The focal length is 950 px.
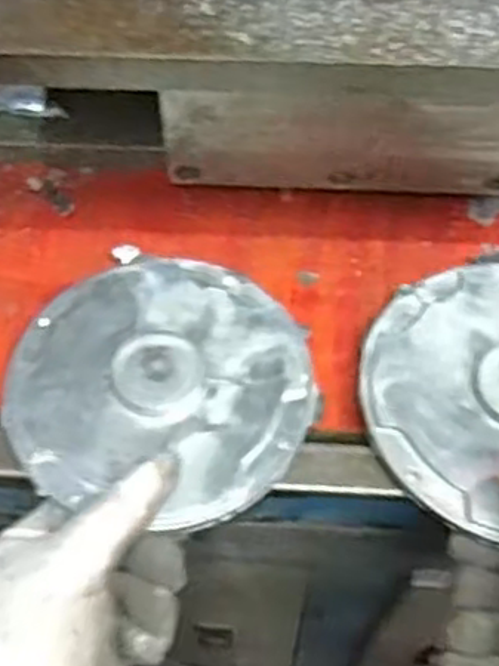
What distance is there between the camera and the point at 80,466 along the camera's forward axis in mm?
421

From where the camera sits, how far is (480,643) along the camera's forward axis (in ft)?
1.320

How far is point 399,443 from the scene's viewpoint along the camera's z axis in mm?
429

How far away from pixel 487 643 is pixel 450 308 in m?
0.150

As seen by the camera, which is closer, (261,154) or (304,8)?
(304,8)

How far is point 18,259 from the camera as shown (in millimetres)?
499

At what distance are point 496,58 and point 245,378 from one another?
182 millimetres

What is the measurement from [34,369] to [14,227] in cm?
10.1

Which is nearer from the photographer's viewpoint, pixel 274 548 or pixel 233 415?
pixel 233 415

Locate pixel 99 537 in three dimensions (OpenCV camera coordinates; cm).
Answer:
(-5.9, 7.9, 38.0)

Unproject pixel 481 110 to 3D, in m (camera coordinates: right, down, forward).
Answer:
(0.108, -0.104, 0.439)

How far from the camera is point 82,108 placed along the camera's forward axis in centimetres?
51.9

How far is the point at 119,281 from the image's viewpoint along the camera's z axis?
1.557 feet

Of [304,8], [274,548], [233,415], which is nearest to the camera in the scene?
[304,8]

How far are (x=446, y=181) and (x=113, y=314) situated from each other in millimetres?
183

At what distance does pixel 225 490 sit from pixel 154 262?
0.129m

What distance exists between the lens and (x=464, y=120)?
446 millimetres

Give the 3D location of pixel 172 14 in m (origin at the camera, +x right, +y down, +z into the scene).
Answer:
(-0.030, -0.124, 0.359)

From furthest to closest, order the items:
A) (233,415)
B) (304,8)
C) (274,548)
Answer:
(274,548)
(233,415)
(304,8)

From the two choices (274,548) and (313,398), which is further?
(274,548)

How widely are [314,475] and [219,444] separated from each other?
0.045 meters

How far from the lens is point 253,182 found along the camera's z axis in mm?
492

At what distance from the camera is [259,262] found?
0.492 metres
